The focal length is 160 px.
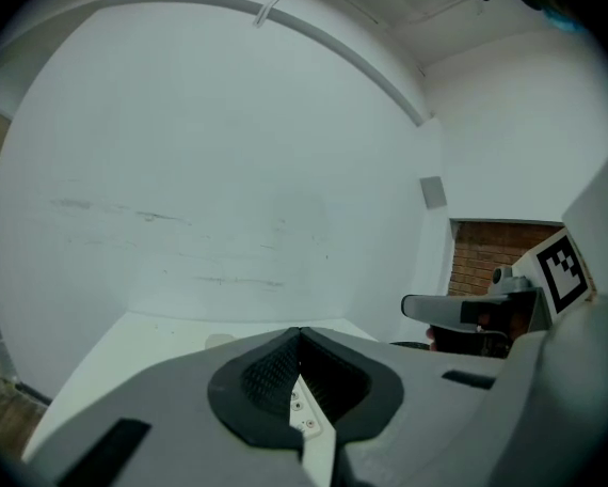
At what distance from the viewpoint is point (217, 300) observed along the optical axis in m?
0.433

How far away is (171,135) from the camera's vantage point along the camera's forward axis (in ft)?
1.113

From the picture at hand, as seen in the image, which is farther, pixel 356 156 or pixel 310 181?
pixel 356 156

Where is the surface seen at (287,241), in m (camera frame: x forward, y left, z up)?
(0.534, 0.055, 0.006)

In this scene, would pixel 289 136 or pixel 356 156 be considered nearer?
pixel 289 136

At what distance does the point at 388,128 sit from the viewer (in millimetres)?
789

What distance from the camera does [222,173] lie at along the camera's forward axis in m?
0.423

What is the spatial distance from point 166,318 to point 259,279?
0.314 metres

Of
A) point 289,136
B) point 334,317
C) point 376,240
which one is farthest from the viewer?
point 376,240

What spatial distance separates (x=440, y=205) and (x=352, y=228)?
2.773ft

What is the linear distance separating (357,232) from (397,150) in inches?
24.65

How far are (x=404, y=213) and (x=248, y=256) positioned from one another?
2.917ft

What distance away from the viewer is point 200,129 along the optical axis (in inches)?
14.87

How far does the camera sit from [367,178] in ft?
2.293

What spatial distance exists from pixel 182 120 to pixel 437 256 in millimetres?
1483

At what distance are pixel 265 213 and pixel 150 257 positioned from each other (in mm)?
364

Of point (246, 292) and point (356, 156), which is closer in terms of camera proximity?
point (246, 292)

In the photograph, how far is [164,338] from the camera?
0.927 feet

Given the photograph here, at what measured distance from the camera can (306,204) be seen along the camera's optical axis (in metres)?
0.559

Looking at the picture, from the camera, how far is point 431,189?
3.101 feet

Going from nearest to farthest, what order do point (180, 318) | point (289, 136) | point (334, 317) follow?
point (180, 318), point (289, 136), point (334, 317)

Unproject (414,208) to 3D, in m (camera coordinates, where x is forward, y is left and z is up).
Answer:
(0.924, -0.711, 0.228)

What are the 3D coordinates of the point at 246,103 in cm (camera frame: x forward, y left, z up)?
(43.4, 18.8, 48.3)
